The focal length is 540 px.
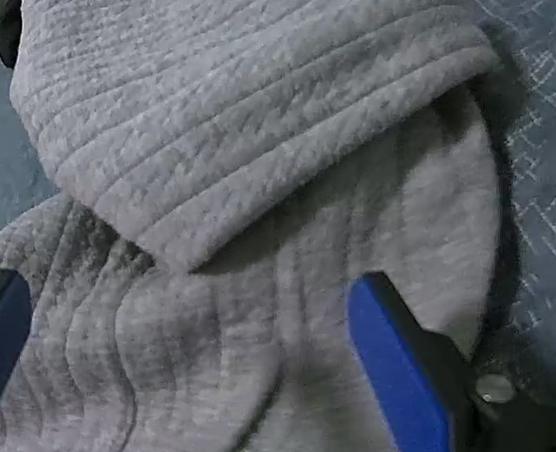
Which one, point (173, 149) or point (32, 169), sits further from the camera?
point (32, 169)

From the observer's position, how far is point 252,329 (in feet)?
0.538

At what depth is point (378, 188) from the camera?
176 millimetres

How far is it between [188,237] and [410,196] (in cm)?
7.5

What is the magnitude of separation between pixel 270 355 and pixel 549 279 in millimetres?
93

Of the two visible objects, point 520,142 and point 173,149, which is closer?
point 173,149

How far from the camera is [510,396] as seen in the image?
0.266ft

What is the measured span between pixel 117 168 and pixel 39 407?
0.086 metres

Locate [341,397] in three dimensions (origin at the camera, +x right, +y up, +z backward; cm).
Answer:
(2.0, -5.3, -15.6)

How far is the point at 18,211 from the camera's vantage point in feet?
1.326

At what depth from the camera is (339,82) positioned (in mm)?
165

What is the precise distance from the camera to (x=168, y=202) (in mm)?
158

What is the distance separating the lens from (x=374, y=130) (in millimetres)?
162

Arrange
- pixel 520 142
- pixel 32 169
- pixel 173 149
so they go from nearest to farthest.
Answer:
pixel 173 149
pixel 520 142
pixel 32 169

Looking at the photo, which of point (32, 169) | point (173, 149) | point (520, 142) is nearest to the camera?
point (173, 149)

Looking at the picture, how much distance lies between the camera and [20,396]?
15.8 centimetres

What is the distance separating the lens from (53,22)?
0.198m

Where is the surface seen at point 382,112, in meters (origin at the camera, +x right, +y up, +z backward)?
(0.033, 0.034, -0.161)

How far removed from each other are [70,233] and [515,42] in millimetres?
196

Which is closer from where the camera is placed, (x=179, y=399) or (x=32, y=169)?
(x=179, y=399)

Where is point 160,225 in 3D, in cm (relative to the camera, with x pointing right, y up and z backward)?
(-3.5, 0.0, -15.8)

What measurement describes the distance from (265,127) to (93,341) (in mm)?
87

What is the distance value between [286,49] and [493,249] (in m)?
0.094
